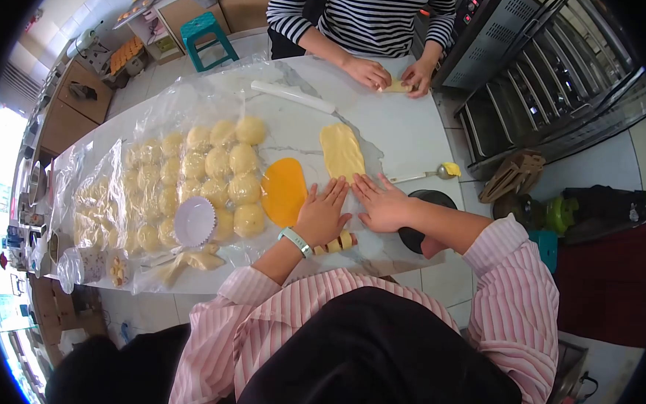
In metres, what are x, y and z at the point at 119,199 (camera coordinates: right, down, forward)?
(-0.537, -0.014, 0.423)

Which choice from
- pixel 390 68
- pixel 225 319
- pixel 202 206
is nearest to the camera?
pixel 225 319

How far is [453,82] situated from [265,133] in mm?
1418

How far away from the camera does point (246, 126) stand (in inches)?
18.69

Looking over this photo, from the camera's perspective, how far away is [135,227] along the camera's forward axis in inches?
16.82

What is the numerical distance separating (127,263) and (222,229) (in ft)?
1.112

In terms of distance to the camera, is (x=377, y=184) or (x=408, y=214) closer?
(x=408, y=214)

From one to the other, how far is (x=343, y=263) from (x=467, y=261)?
0.809ft

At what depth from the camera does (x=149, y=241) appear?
0.420 metres

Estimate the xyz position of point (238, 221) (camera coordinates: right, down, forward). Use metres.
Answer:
(-0.167, 0.039, 0.432)

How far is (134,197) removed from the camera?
1.425 feet

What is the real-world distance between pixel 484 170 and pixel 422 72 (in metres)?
1.038

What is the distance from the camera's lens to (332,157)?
493 millimetres

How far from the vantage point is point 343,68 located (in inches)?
19.18

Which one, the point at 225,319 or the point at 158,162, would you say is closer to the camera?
the point at 225,319

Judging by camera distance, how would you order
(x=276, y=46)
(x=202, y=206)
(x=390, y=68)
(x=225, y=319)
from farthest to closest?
(x=276, y=46)
(x=390, y=68)
(x=202, y=206)
(x=225, y=319)

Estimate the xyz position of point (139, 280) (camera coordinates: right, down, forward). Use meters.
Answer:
(-0.434, 0.180, 0.386)

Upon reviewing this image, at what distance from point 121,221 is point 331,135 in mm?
583

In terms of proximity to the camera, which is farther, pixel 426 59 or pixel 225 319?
pixel 426 59

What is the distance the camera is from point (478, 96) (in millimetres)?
1071

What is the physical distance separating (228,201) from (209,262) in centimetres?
14.9

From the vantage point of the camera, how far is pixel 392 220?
1.198 feet

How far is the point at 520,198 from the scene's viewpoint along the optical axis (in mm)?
1089
